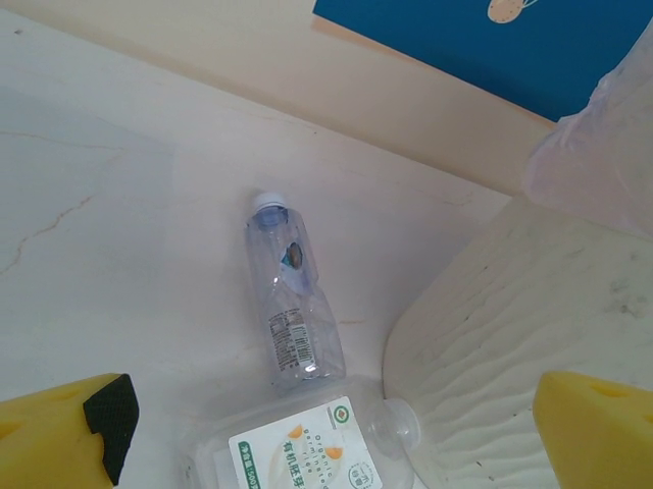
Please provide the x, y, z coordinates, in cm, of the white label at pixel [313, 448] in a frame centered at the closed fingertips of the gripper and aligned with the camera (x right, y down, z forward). [-1.0, 9.4, 15.7]
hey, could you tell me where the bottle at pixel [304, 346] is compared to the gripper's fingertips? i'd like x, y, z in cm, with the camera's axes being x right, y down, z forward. [-1.8, 3.9, 19.5]
